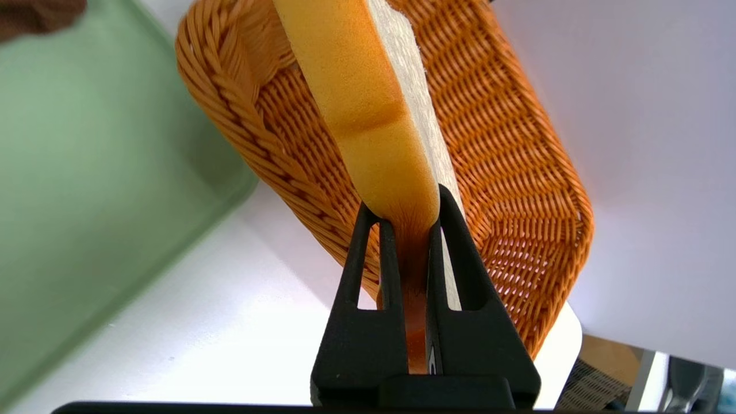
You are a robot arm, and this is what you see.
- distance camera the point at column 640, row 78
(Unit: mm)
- 240 mm
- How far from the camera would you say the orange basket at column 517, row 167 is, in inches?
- 12.2 in
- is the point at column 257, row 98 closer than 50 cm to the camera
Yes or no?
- yes
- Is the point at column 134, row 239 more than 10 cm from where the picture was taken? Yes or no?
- yes
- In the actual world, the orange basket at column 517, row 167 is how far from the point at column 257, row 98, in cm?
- 21.0 cm
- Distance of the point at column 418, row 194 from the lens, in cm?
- 9.6 cm
